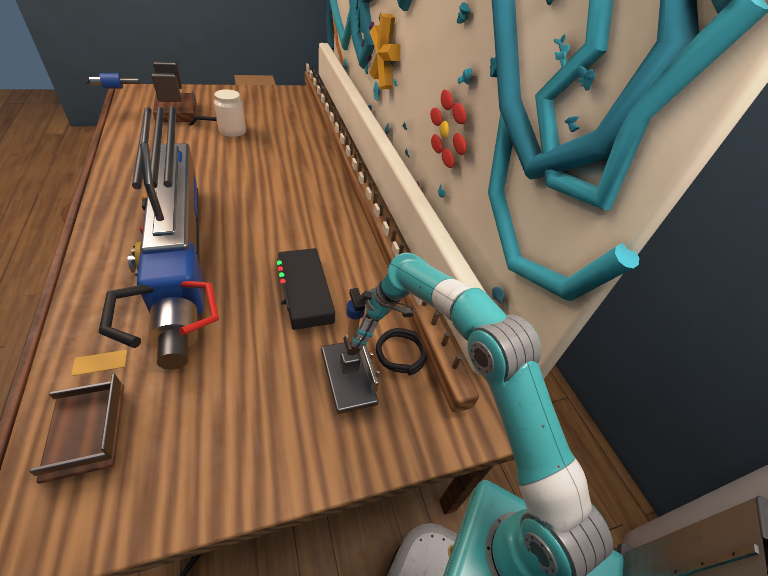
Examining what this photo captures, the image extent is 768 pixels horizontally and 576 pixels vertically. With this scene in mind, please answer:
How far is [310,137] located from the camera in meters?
2.19

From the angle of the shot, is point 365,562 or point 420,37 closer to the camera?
point 420,37

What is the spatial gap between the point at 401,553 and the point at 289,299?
0.90 metres

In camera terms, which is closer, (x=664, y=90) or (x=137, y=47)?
(x=664, y=90)

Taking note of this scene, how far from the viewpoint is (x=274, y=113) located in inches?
92.01

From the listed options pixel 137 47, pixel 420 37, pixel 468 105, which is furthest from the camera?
pixel 137 47

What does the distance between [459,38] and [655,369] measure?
145.6cm

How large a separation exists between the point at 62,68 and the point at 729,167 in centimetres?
409.4

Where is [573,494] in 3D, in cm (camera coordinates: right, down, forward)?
(26.3, 28.6, 56.7)

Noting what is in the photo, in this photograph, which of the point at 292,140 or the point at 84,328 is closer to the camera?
the point at 84,328

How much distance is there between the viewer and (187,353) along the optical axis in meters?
1.12

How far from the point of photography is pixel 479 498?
0.80 m

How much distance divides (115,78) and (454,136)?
180.2cm

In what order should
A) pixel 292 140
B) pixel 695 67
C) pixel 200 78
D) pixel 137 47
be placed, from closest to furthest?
pixel 695 67, pixel 292 140, pixel 137 47, pixel 200 78

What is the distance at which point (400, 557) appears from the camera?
1319 mm

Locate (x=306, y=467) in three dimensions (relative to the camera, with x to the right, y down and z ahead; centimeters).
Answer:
(-19.3, 44.6, 101.6)

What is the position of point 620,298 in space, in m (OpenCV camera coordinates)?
(1.027, 0.046, 1.775)

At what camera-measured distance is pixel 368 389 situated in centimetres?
114.2

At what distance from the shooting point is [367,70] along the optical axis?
1.88m

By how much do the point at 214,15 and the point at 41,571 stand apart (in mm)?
3515

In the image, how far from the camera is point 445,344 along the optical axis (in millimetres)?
1163

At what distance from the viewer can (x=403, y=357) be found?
128.0cm

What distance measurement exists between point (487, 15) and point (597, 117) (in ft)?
1.55
